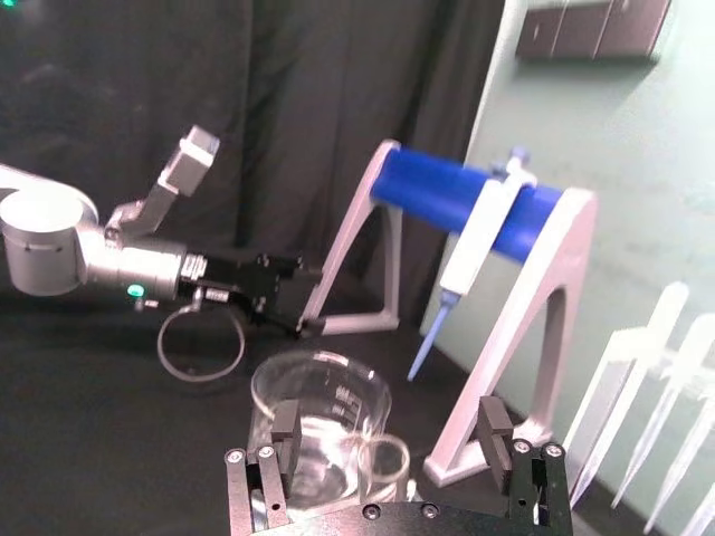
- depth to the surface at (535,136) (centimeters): 86.3
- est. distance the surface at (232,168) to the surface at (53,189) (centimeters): 45.3
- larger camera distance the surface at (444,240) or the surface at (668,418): surface at (444,240)
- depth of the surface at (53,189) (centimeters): 41.4
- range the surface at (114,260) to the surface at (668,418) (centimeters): 77.6
